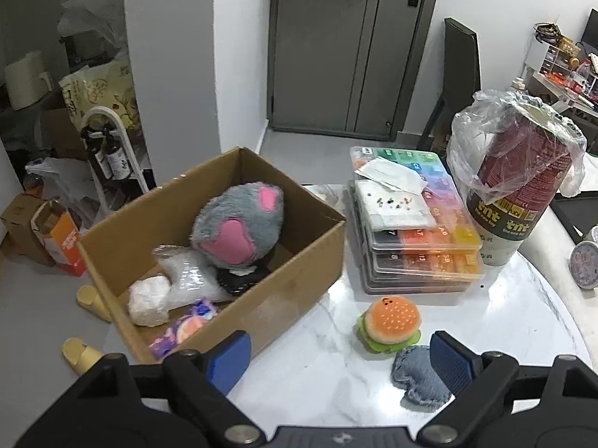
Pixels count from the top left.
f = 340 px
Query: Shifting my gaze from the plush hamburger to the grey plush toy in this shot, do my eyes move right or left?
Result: left
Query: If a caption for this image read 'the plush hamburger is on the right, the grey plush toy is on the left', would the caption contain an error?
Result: no
